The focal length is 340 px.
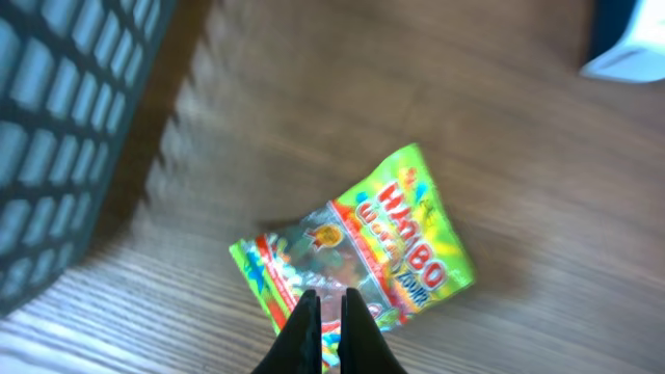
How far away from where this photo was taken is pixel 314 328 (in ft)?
0.235

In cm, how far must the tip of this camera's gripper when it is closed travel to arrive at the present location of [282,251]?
17.5

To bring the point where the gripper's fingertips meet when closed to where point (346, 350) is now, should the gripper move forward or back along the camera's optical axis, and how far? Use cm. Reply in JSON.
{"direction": "back", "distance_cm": 2.9}

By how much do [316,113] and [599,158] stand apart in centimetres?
28.9

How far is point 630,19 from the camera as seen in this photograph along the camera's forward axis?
0.931 ft

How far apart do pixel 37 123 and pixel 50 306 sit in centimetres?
19.4

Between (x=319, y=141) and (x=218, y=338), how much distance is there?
0.194 m

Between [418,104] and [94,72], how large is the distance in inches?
9.83

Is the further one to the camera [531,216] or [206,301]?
[531,216]

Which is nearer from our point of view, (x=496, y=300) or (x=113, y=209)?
(x=113, y=209)

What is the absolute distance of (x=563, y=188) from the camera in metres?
0.333

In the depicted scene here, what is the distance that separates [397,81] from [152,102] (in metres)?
0.217

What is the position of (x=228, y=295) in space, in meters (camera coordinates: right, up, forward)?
(-0.092, -0.094, 0.293)

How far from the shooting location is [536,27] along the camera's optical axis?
1.084 ft

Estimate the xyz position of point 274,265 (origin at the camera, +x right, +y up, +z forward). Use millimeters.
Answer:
(-46, -61, 264)

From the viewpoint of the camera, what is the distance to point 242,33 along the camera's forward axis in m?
0.295

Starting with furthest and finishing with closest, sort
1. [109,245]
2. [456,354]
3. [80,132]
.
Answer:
[456,354] → [109,245] → [80,132]

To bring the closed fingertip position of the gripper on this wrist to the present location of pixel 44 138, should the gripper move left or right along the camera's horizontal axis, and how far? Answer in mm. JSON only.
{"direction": "left", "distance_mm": 147}

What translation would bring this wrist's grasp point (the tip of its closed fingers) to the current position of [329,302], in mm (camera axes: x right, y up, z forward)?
(-2, -57, 171)

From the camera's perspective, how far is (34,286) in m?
0.221

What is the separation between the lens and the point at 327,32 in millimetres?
305

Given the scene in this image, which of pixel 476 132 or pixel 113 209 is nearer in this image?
pixel 113 209

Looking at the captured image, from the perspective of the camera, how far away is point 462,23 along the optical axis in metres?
0.321

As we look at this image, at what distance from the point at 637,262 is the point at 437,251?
235 millimetres

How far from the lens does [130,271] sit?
283 mm

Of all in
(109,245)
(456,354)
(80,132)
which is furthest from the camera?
(456,354)

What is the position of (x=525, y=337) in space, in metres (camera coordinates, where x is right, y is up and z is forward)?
(0.188, -0.146, 0.328)
